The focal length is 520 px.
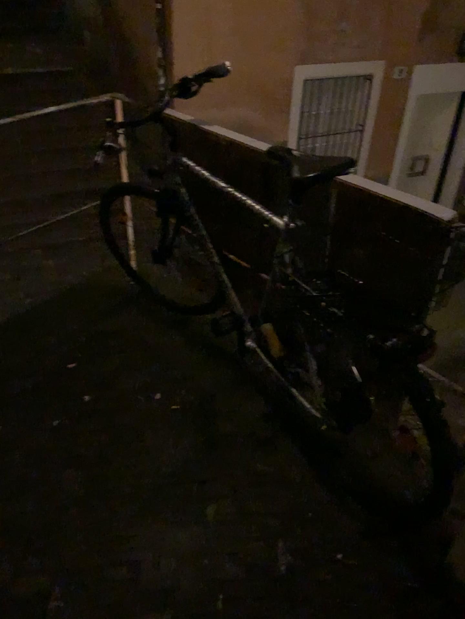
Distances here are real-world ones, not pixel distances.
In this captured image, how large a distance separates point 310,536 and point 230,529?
0.78ft

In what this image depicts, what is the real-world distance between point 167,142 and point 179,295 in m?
0.84

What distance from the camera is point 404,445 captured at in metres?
1.45

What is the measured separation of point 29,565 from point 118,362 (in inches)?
34.6

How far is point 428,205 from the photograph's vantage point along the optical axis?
135cm

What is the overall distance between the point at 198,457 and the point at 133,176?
1.11 metres

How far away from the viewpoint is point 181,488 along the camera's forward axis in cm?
166

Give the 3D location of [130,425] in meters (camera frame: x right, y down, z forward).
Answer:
(-0.37, 0.45, 1.87)

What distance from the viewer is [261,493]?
165 centimetres

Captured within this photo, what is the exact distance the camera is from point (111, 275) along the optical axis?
8.95 ft

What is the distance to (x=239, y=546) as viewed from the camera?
1.50 m

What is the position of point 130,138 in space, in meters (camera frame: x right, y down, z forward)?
(-0.38, -0.62, 1.92)

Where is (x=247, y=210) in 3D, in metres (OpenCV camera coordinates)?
(0.06, -0.35, 1.97)

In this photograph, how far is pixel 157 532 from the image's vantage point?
152 centimetres

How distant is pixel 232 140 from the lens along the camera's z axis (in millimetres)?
1861

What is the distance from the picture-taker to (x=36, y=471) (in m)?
1.69
